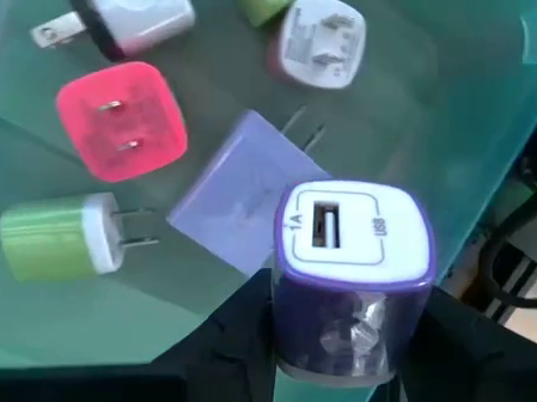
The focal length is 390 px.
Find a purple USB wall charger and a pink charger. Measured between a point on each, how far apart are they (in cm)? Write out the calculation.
Purple USB wall charger: pixel (353, 269), depth ~ 6.5 cm
Pink charger: pixel (122, 120), depth ~ 12.6 cm
Difference across the image ~ 7.9 cm
Depth difference = 12.6 - 6.5 = 6.1 cm
Straight-line distance = sqrt(difference across the image**2 + depth difference**2) = sqrt(7.9**2 + 6.1**2) = 10.0 cm
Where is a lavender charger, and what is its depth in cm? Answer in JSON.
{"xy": [235, 190], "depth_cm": 15.5}
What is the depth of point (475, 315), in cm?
7.5
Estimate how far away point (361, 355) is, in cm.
7.3
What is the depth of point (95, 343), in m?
0.188
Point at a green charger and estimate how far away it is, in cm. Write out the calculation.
Pixel: (62, 237)
Edges: (72, 197), (83, 277)
Size in pixels = sqrt((83 - 72)**2 + (277 - 197)**2) = 81 px
True size ~ 3.1 cm
Distance = focal length * true size / size in pixels = 390 * 3.1 / 81 = 14.9 cm
